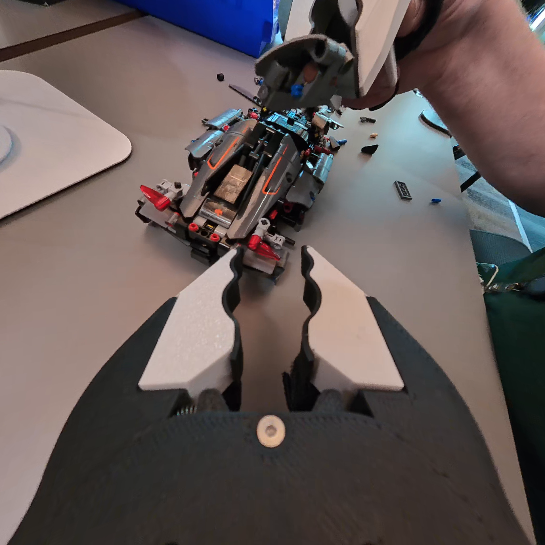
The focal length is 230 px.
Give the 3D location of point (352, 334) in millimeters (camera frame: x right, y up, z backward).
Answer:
(27, -21, -76)

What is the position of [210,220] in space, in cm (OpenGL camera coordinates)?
(-4.3, 3.7, -16.0)

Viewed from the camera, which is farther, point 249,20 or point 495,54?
point 249,20

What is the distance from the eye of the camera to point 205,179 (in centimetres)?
16.6

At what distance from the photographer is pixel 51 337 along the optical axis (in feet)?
0.461

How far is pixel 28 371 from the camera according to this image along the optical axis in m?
0.130

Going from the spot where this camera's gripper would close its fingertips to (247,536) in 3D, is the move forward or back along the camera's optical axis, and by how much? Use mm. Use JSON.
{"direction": "back", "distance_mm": 115}

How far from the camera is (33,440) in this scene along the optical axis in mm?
118

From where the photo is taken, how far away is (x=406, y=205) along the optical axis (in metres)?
0.302

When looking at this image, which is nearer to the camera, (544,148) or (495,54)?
(495,54)

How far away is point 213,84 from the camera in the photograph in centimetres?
32.9

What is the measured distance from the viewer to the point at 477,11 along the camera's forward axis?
6.98 inches

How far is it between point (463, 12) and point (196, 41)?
1.269 feet

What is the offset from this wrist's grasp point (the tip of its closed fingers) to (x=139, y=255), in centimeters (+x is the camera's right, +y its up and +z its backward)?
(-10.4, -0.2, -2.8)

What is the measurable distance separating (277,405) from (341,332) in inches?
4.11

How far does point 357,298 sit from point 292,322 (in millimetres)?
99

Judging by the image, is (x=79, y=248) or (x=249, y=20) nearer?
(x=79, y=248)

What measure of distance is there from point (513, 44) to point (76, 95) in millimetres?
422

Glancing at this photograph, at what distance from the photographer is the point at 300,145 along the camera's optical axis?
20.9 centimetres

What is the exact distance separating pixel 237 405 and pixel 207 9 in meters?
0.550

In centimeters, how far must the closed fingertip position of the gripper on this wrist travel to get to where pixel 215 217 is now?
4.6

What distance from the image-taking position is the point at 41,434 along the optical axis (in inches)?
4.70

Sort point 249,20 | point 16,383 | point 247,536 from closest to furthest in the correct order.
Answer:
point 247,536 → point 16,383 → point 249,20

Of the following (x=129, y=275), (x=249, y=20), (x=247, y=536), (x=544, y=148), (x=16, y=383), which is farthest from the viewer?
(x=249, y=20)

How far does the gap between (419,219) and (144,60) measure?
42.6cm

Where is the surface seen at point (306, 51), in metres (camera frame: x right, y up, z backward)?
(0.014, 0.087, -0.090)

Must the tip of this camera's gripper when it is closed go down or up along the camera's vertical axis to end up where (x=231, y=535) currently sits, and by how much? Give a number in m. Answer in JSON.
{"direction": "down", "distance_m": 0.058}
